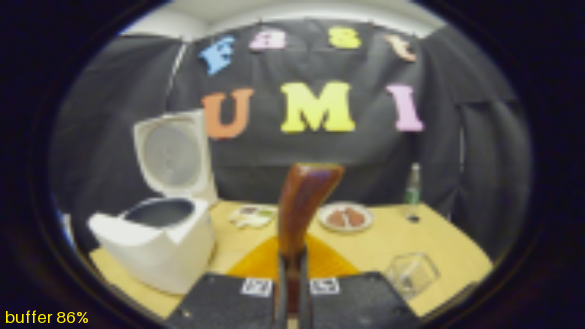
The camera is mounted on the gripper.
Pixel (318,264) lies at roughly 0.084 meters from the camera.
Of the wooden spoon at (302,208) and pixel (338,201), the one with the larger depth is pixel (338,201).
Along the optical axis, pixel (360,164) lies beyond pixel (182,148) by 0.383 meters.
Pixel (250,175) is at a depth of 0.770 meters.
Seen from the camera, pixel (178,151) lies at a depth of 0.324 meters.
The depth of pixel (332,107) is 0.716 meters.
